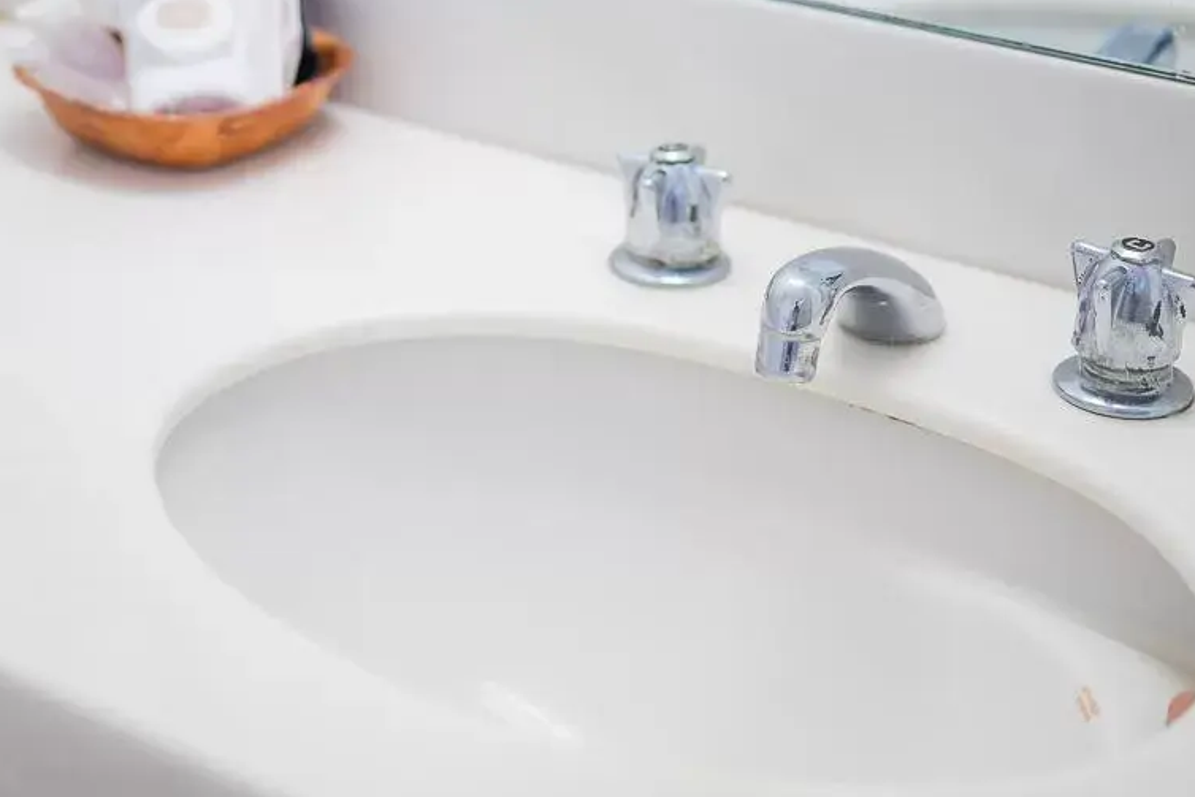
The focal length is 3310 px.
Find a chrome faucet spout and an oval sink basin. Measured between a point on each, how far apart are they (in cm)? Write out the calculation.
Chrome faucet spout: at (859, 297), depth ≈ 126.5 cm
Oval sink basin: at (685, 564), depth ≈ 131.4 cm
Difference in the image plane ≈ 12.4 cm
Depth difference = 131.4 - 126.5 = 4.9 cm
Total distance = sqrt(difference in the image plane^2 + depth difference^2) = sqrt(12.4^2 + 4.9^2) = 13.3 cm
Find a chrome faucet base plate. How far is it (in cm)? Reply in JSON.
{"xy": [1121, 401], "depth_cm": 121.6}
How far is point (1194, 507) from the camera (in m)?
1.162
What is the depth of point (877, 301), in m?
1.261
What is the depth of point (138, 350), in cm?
127.0
